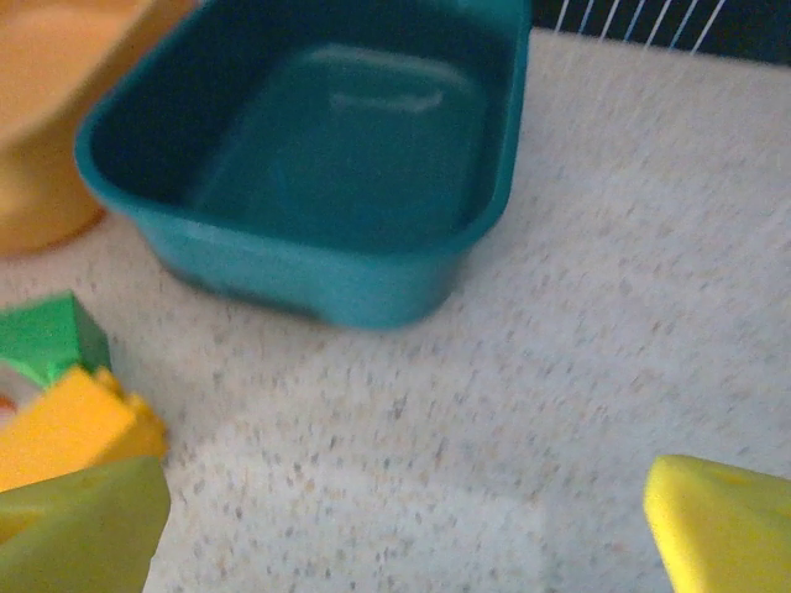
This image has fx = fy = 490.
If the gripper moved sideways into the green lego located at [51, 334], which side of the gripper, left or right, would lead into the contact, as the camera sees it?
Answer: left
Suppose the photo is turned upside down. Does the yellow lego located at [83, 425] end up nearer the top than the green lego located at [51, 334]?
Answer: yes
Which direction, left or right, in the camera's frame, would you tell someone to slide the green lego located at [51, 334] so it sits level with the gripper side to side?
Answer: right
